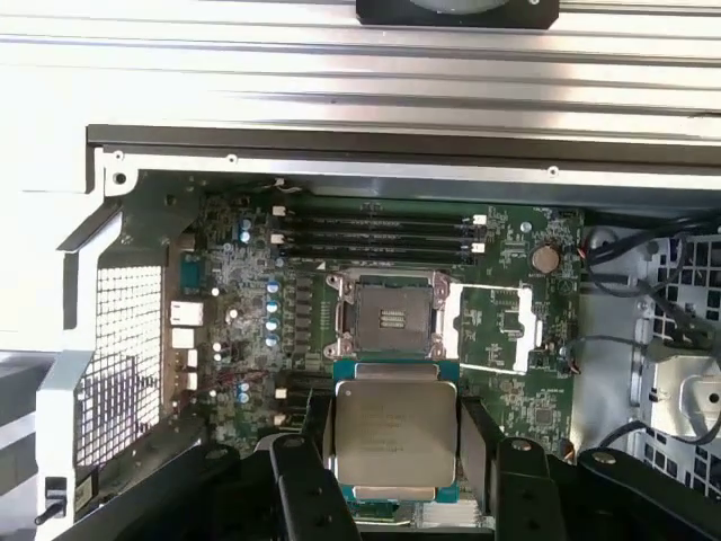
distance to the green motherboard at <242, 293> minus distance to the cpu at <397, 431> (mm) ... 188
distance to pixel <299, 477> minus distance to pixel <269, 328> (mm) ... -242
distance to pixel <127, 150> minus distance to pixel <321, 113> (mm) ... -164
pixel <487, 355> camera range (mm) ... 345
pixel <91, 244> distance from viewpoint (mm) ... 211
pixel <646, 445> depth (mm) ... 350
